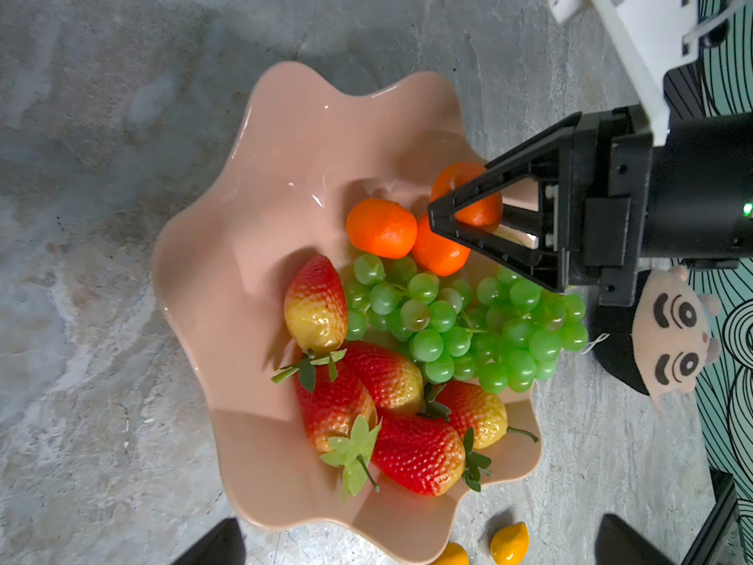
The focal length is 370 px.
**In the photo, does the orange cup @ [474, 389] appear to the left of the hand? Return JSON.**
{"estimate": null}

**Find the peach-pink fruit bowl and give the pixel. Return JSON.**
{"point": [267, 211]}

